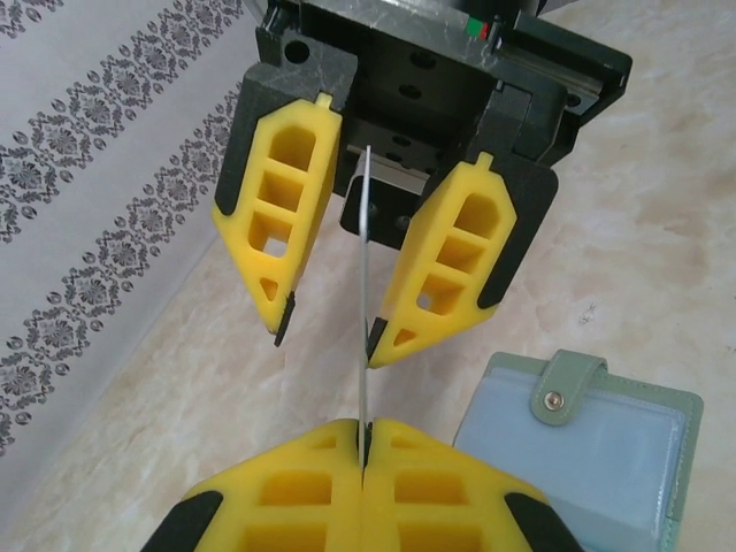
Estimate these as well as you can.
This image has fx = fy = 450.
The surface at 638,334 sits 239 millimeters from the camera.
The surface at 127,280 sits 570 millimeters from the camera.
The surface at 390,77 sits 123 millimeters from the camera.
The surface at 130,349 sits 552 millimeters from the camera.
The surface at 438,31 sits 108 millimeters from the camera.
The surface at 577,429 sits 217 millimeters from the camera.
